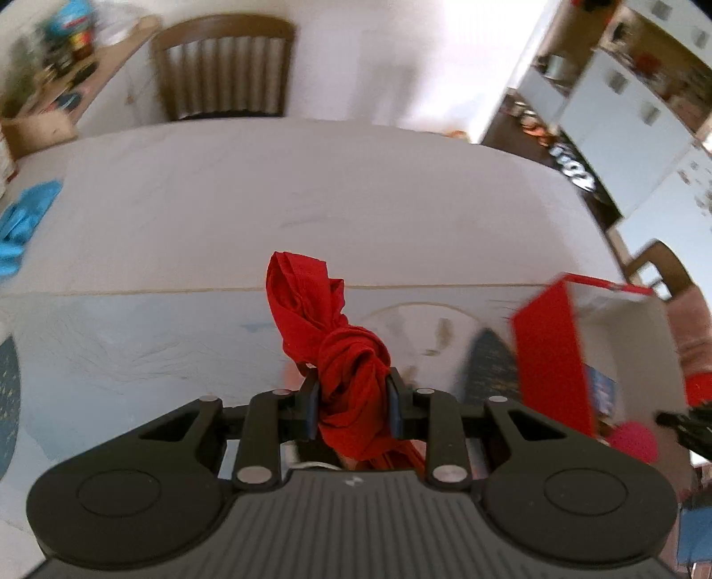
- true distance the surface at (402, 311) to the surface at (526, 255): 22cm
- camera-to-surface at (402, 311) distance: 35cm
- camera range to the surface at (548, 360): 28cm
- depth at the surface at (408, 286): 36cm
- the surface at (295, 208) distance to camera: 39cm
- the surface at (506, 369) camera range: 34cm
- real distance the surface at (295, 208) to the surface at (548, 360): 33cm
